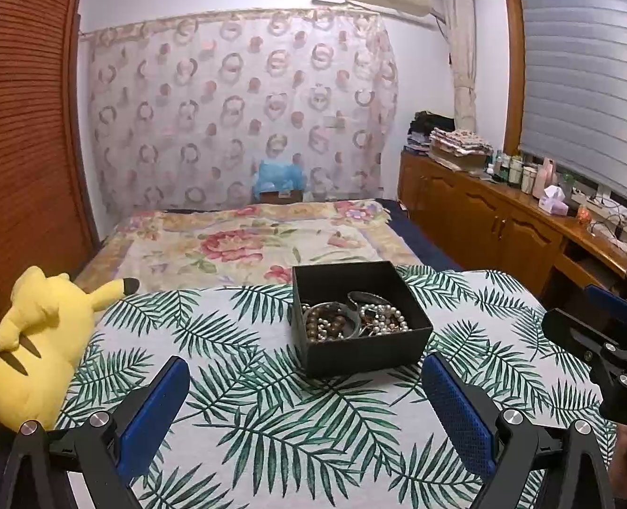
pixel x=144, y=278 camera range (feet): 2.9
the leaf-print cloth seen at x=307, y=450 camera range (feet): 0.7
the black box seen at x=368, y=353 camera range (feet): 0.9
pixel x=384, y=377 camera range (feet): 0.9
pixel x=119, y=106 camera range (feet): 5.1
